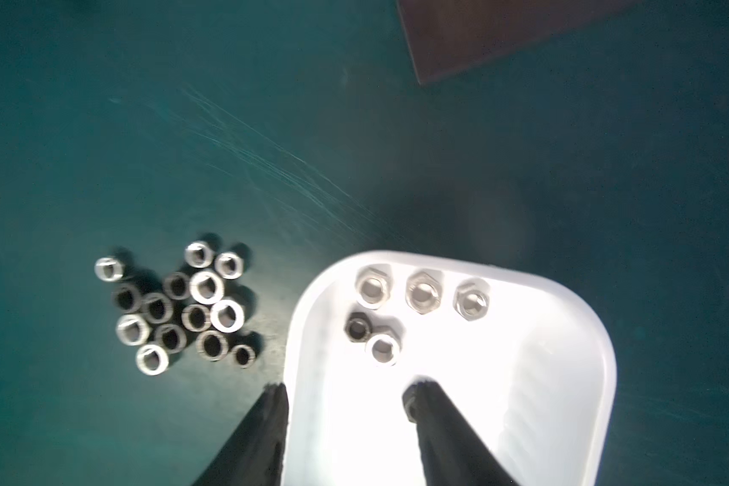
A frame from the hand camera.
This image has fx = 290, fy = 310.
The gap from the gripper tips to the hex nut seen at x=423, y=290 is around 11.7 cm.
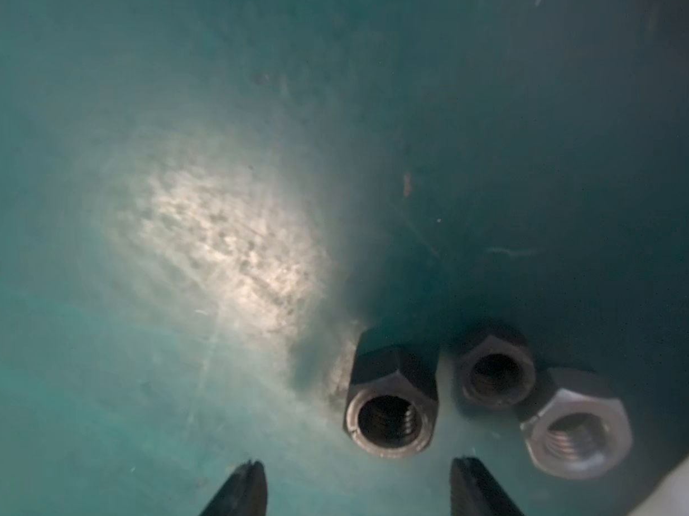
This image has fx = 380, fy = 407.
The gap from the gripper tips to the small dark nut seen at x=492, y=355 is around 5.0 cm.
